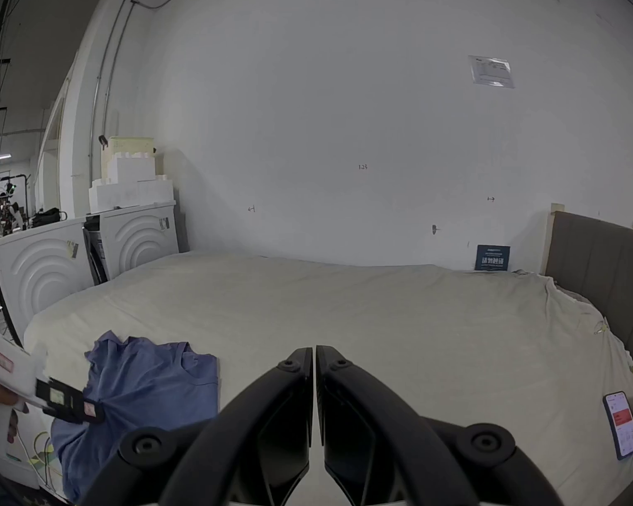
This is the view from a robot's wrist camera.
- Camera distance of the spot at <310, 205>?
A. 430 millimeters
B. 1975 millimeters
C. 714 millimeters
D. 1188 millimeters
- D
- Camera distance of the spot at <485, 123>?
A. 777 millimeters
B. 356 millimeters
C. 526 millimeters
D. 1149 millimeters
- A
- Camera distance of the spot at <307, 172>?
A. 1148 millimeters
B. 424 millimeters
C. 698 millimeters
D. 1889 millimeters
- A
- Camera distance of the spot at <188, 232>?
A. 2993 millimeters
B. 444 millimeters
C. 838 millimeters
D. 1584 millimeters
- D
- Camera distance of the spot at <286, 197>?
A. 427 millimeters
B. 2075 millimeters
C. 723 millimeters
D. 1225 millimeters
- D
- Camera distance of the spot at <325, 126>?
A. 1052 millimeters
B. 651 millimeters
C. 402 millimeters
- A
